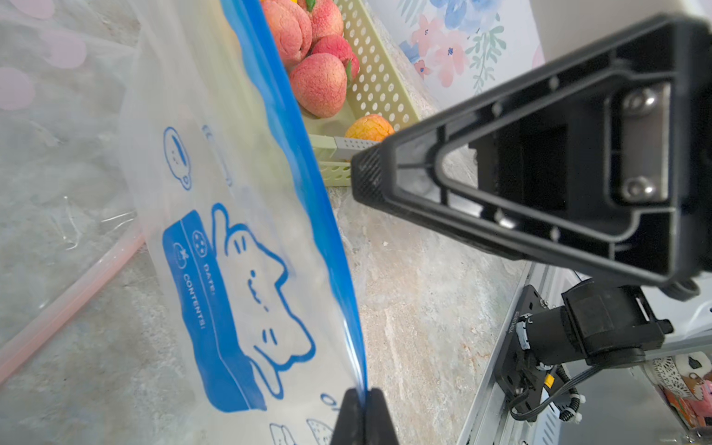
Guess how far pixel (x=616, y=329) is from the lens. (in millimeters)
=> 326 millimeters
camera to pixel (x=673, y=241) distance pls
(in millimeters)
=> 74 millimeters
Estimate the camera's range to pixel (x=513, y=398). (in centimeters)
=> 35.5 centimeters
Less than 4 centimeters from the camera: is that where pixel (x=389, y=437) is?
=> no
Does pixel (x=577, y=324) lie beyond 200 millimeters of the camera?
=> yes
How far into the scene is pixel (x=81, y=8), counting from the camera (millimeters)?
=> 272 millimeters
